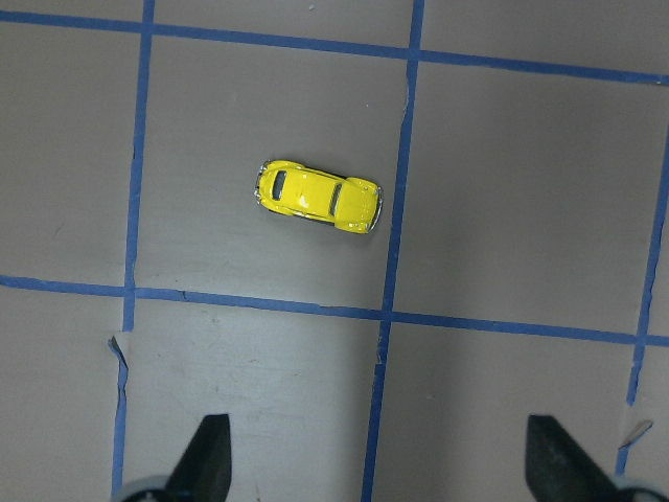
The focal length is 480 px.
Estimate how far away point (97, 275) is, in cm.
45.2
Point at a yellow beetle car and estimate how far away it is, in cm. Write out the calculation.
Pixel: (291, 188)
Opposite edges: (256, 180), (380, 211)
Size in the image = √((380 - 256)² + (211 - 180)²) = 128 px
Physical size ≈ 11.5 cm
Distance from the camera = focal length · physical size / size in the image = 480 · 11.5 / 128 = 43.1 cm
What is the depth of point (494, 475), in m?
0.469
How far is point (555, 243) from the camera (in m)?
0.451
